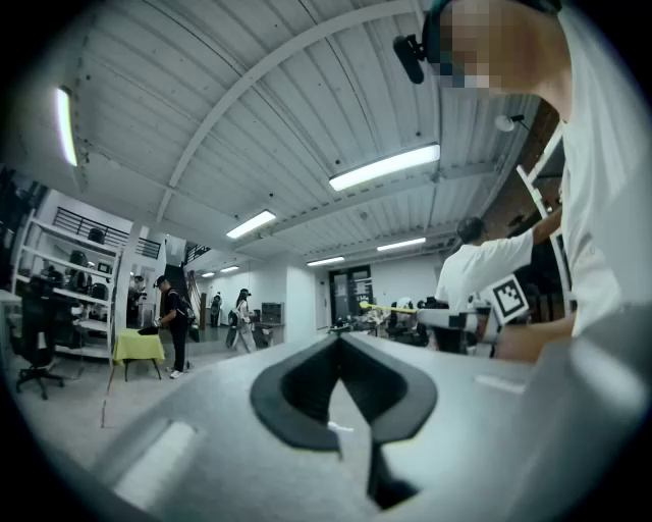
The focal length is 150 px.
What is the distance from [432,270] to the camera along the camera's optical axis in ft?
15.489

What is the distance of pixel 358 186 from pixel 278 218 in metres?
1.714

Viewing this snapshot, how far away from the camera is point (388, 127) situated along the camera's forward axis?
134.3cm

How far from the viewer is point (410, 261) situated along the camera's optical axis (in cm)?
506.3

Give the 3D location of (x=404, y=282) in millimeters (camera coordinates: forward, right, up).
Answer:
(4985, 2558, -834)

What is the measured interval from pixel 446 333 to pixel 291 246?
446.4 centimetres

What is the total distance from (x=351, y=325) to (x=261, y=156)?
274.5cm

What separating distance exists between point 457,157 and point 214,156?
3.309 m

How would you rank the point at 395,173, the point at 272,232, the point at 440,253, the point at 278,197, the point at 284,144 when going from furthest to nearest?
the point at 440,253, the point at 272,232, the point at 278,197, the point at 395,173, the point at 284,144

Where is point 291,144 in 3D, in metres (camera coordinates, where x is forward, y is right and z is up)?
(1.516, -0.456, 1.336)

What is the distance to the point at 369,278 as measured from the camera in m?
5.271

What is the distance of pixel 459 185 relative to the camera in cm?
212.4

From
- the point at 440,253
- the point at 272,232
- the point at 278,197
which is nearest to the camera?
the point at 278,197

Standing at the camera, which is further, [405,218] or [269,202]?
[405,218]

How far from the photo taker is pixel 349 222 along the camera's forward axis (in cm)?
339.2

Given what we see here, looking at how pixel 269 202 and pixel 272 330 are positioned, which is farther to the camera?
pixel 272 330

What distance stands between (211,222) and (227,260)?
8.425 ft

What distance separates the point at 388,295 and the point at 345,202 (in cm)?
384.8

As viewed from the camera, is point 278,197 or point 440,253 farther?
point 440,253

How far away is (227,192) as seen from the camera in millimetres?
2095

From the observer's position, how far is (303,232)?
3720 mm

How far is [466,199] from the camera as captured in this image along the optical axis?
2488mm

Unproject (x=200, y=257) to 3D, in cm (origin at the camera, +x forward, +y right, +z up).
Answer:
(512.1, -530.2, 5.9)
